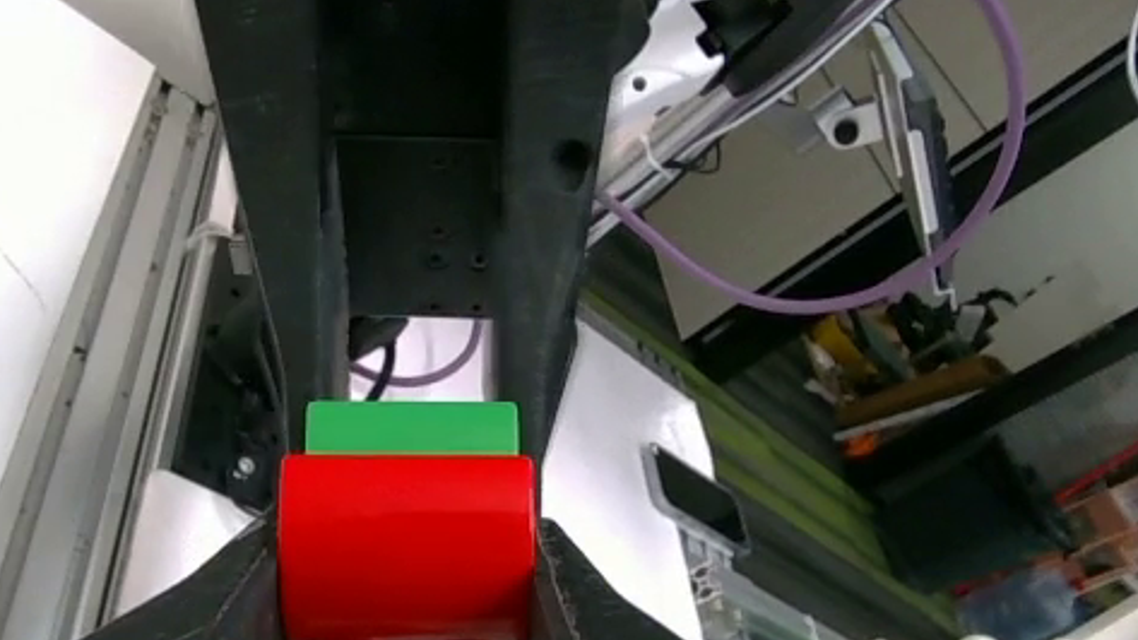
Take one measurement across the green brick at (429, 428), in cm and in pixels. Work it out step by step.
Real size: about 3.1 cm
Opposite edges: (306, 428), (516, 428)
Size in pixels = 516 - 306 = 210 px
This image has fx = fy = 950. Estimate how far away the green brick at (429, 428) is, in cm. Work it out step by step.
Distance = focal length * real size / size in pixels = 950 * 3.1 / 210 = 14.0 cm
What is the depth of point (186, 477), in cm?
50.2
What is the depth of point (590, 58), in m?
0.157
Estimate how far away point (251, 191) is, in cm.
16.3
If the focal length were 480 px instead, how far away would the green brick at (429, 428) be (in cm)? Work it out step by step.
Distance = focal length * real size / size in pixels = 480 * 3.1 / 210 = 7.1 cm
